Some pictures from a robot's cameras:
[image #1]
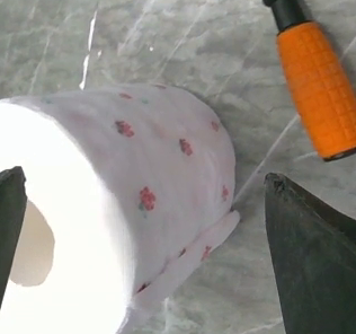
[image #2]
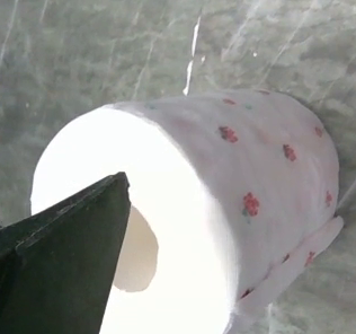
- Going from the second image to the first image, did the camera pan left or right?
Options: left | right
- right
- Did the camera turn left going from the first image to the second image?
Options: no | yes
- yes
